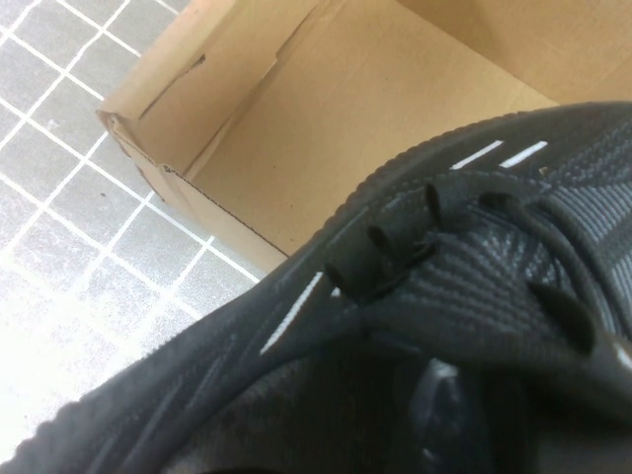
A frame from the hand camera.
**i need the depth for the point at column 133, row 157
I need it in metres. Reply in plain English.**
The point at column 133, row 157 is at a depth of 0.28 m.

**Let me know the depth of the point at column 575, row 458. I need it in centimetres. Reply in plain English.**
The distance from the camera to the point at column 575, row 458 is 7 cm.

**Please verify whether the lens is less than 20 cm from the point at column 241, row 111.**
nope

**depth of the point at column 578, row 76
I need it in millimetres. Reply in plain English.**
The point at column 578, row 76 lies at roughly 364 mm from the camera.

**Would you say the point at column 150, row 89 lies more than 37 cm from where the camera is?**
nope

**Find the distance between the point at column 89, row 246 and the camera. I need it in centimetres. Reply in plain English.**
From where the picture was taken, the point at column 89, row 246 is about 37 cm away.

